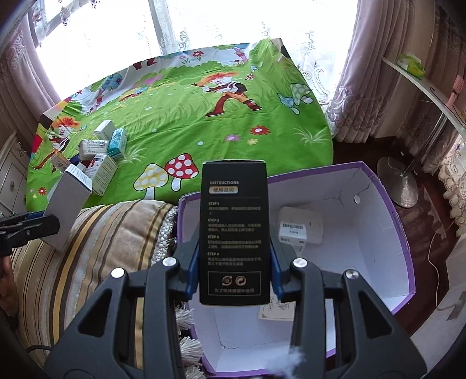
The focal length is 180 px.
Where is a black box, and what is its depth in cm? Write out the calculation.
Pixel: (233, 229)
Endpoints: (199, 232), (269, 232)
Size in pixels = 269 - 199 = 70 px
True size ≈ 3.7 cm
Distance from the camera = focal length × true size / size in pixels = 180 × 3.7 / 70 = 9.5 cm
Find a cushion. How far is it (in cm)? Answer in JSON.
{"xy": [122, 234], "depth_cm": 15.7}
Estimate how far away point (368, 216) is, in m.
0.249
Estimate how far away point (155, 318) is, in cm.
4.4
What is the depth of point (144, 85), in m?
0.525
